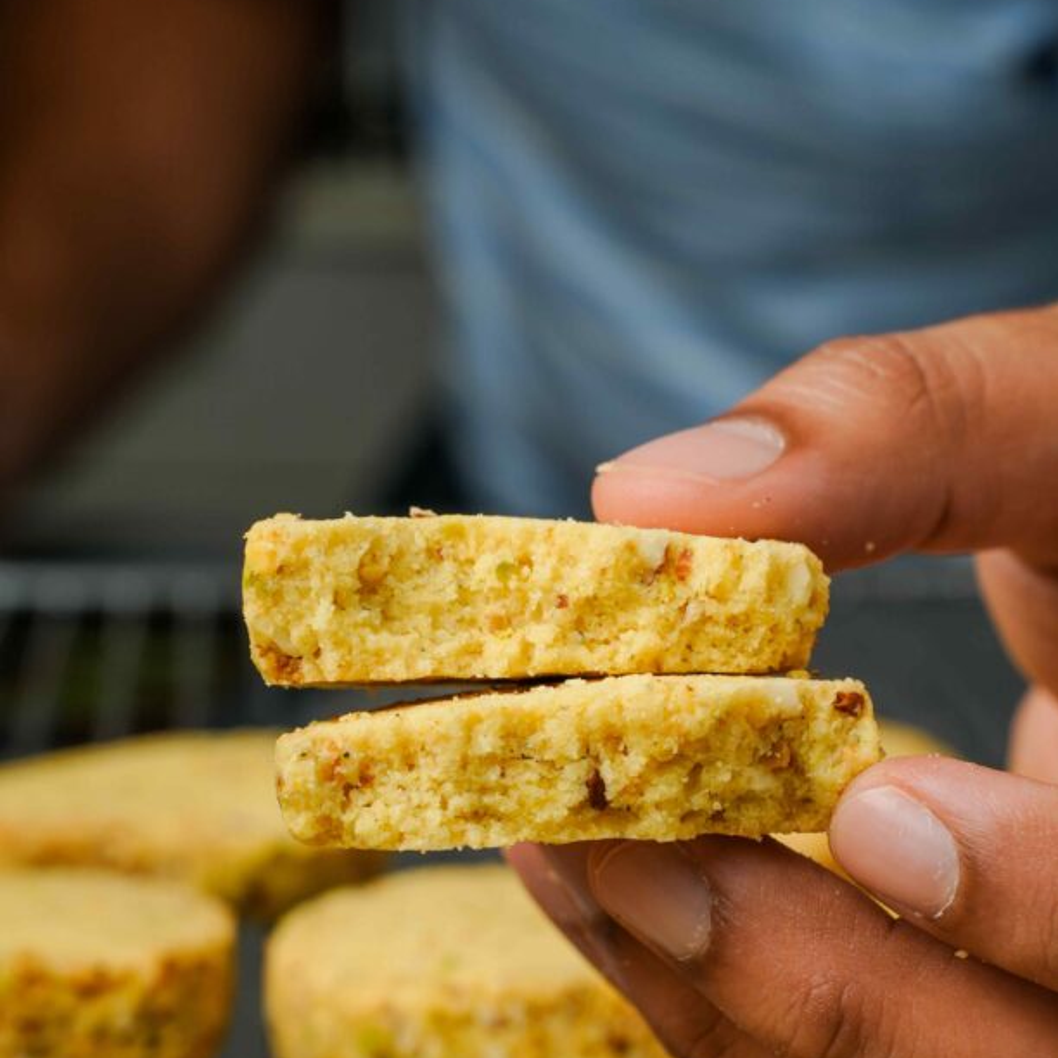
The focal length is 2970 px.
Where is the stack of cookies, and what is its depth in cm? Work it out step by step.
Position in the image: (578, 673)
Edge pixels: (253, 656), (870, 714)
Apparent span = sqrt((870 - 253)^2 + (714 - 656)^2) = 620 px
True span: about 5.2 cm
Distance = focal length * true span / apparent span = 2970 * 5.2 / 620 = 24.9 cm
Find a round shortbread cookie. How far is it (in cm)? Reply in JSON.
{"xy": [458, 1005], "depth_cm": 33.6}
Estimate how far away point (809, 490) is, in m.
0.27
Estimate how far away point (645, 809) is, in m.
0.25
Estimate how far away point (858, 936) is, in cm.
26.4
